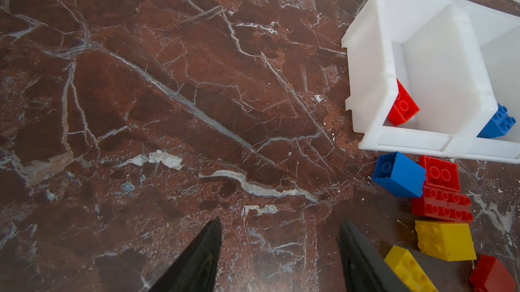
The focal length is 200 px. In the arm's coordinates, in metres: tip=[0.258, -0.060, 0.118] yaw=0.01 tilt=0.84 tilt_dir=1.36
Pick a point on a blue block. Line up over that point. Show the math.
Blue block: at (398, 174)
Going straight down, the gripper lands at: (251, 213)
Offset right in the image ≈ 0.152 m
Offset up in the image ≈ 0.033 m
Image right, in the arm's axes = (cos(yaw), sin(yaw)) = (cos(0.01), sin(0.01)) = (1.000, 0.010)
Image up, in the arm's axes = (-sin(yaw), cos(yaw)) = (-0.010, 1.000)
Move = offset right · image right + offset up · image up = 0.152 · (1.000, 0.010) + 0.033 · (-0.010, 1.000) = (0.152, 0.035) m
New position = tip + move = (0.258, -0.060) + (0.152, 0.035) = (0.410, -0.025) m
Distance to move = √(0.152² + 0.035²) = 0.156 m
Lined up already (within 0.02 m)? 0.156 ≥ 0.02, so no
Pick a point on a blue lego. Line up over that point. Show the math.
Blue lego: at (499, 125)
Going straight down, the gripper lands at: (251, 213)
Offset right in the image ≈ 0.313 m
Offset up in the image ≈ 0.092 m
Image right, in the arm's axes = (cos(yaw), sin(yaw)) = (cos(0.01), sin(0.01)) = (1.000, 0.010)
Image up, in the arm's axes = (-sin(yaw), cos(yaw)) = (-0.010, 1.000)
Move = offset right · image right + offset up · image up = 0.313 · (1.000, 0.010) + 0.092 · (-0.010, 1.000) = (0.312, 0.095) m
New position = tip + move = (0.258, -0.060) + (0.312, 0.095) = (0.570, 0.035) m
Distance to move = √(0.312² + 0.095²) = 0.326 m
Lined up already (within 0.02 m)? 0.326 ≥ 0.02, so no
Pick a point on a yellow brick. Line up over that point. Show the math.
Yellow brick: at (445, 239)
Going straight down, the gripper lands at: (251, 213)
Offset right in the image ≈ 0.197 m
Offset up in the image ≈ -0.026 m
Image right, in the arm's axes = (cos(yaw), sin(yaw)) = (cos(0.01), sin(0.01)) = (1.000, 0.010)
Image up, in the arm's axes = (-sin(yaw), cos(yaw)) = (-0.010, 1.000)
Move = offset right · image right + offset up · image up = 0.197 · (1.000, 0.010) + (-0.026) · (-0.010, 1.000) = (0.197, -0.024) m
New position = tip + move = (0.258, -0.060) + (0.197, -0.024) = (0.455, -0.084) m
Distance to move = √(0.197² + (-0.024)²) = 0.198 m
Lined up already (within 0.02 m)? 0.198 ≥ 0.02, so no
